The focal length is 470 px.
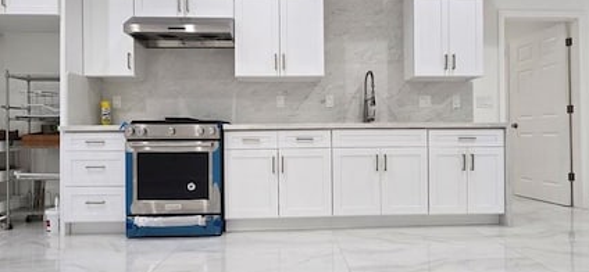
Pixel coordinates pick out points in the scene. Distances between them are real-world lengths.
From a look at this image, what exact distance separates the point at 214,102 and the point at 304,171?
47.2 inches

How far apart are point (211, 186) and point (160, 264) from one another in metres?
0.92

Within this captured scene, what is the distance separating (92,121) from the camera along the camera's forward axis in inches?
161

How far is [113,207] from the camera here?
3.57 metres

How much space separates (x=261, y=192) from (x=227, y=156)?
15.1 inches

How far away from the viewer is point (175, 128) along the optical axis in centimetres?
349

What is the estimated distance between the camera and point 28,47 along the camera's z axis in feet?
13.9

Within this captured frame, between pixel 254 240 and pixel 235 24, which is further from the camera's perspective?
pixel 235 24

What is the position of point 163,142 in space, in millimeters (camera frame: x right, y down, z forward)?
(-969, 46, 3486)

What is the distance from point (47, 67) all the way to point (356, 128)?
2.84m

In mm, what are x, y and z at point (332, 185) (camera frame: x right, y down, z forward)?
(297, 382, 3653)

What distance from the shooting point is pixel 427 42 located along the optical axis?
4.03 metres

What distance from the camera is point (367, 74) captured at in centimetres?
436

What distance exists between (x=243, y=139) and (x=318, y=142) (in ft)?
1.90

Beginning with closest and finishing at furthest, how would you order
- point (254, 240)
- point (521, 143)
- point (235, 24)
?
1. point (254, 240)
2. point (235, 24)
3. point (521, 143)

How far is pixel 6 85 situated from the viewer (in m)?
3.97

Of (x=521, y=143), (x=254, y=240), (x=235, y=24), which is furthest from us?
(x=521, y=143)

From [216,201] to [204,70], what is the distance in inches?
53.5

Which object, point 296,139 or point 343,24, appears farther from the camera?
point 343,24

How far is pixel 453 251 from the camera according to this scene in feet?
9.38

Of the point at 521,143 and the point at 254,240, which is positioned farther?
the point at 521,143

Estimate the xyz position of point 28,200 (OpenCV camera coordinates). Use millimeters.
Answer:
(-2412, 585, 4297)

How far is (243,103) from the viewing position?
432 centimetres
